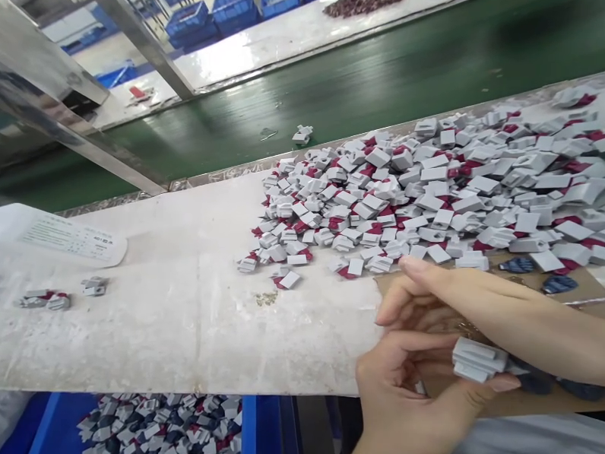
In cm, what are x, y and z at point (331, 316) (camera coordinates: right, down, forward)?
(3.2, 12.9, 25.0)

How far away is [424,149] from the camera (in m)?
0.279

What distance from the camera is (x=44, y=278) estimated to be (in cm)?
42.2

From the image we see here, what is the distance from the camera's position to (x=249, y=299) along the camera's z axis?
0.289m

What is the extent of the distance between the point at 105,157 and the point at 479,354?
1.689ft

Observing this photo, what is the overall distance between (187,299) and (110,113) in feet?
3.126

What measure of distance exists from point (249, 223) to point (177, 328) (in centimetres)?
21.3

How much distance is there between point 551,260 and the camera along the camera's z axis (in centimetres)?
21.8

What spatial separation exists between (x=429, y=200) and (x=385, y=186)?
0.049 metres

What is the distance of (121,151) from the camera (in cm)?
38.7

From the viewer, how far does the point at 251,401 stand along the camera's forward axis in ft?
1.024

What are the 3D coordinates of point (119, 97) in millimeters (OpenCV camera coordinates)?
(-680, -631, 937)

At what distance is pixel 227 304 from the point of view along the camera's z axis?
0.954 feet

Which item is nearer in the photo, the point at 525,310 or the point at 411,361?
the point at 525,310

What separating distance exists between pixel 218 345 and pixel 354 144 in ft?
1.190

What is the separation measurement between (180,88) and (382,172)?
67.0 centimetres

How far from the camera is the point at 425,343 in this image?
13.6 cm

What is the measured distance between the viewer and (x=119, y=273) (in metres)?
0.375

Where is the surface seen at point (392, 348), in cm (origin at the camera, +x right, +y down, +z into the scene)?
(5.5, 9.8, 13.9)
